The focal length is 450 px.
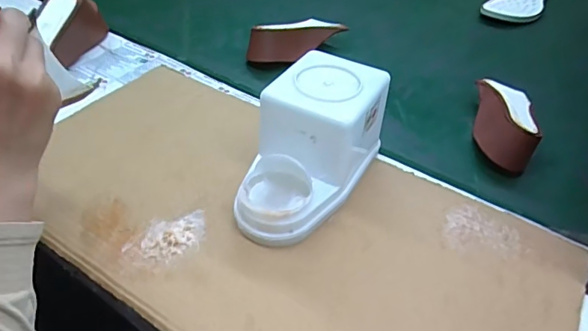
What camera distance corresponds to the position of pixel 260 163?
449mm

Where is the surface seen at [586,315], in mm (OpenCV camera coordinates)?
(247, 127, 384)

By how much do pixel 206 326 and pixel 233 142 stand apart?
0.23 metres

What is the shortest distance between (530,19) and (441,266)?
646mm

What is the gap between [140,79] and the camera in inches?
24.51

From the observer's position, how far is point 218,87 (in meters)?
0.61

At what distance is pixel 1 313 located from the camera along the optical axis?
258 millimetres

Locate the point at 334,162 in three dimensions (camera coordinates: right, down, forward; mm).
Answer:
(38, -3, 426)

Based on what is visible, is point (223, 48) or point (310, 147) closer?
point (310, 147)

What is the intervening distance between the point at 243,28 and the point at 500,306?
0.59 meters

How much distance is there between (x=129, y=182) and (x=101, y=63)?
0.26 meters

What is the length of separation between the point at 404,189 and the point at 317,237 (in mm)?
115

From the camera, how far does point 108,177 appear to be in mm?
475

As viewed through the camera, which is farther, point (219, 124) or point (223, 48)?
point (223, 48)

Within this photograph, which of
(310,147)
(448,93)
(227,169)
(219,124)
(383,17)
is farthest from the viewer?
(383,17)

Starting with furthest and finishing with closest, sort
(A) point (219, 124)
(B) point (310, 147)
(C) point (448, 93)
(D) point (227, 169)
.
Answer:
(C) point (448, 93), (A) point (219, 124), (D) point (227, 169), (B) point (310, 147)

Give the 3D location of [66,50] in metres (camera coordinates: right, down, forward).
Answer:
(-0.311, -0.157, 0.620)

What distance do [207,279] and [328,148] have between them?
0.518ft

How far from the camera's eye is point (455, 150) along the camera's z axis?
564 mm

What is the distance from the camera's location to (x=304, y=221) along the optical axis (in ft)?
1.37

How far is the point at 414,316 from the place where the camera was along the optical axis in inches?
14.71

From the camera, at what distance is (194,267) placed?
400 mm
